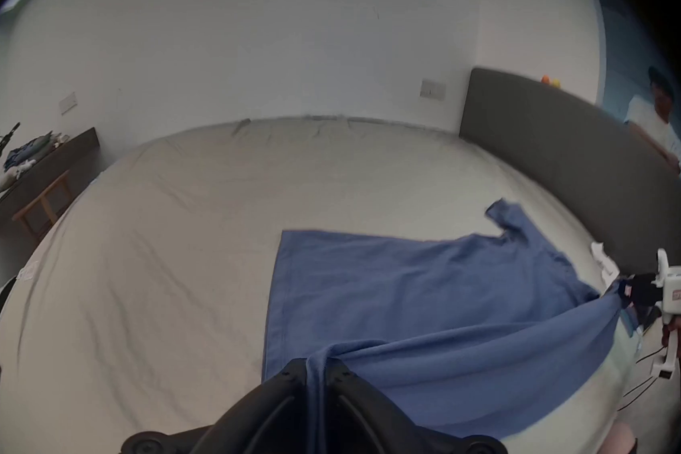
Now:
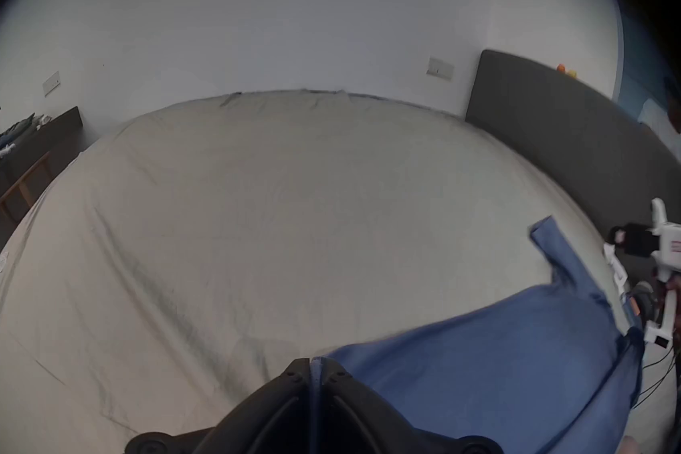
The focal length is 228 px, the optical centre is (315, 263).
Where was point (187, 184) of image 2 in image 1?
[212, 211]
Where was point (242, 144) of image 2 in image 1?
[254, 174]
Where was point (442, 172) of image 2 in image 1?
[424, 194]
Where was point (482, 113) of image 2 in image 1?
[473, 129]
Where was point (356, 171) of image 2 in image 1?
[349, 198]
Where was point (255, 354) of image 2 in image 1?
[272, 333]
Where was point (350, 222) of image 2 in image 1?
[342, 242]
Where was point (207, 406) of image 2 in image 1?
[238, 369]
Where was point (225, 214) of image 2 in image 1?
[246, 237]
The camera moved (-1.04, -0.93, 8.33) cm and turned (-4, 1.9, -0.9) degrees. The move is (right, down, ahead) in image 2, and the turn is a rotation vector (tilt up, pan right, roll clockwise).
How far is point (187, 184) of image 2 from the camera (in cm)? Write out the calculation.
Match in image 1: (212, 211)
Lens distortion: too large to triangulate
Depth by eye ≈ 30.5 cm
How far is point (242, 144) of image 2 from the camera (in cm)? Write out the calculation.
Match in image 1: (254, 174)
Lens distortion: too large to triangulate
Depth by eye ≈ 40.5 cm
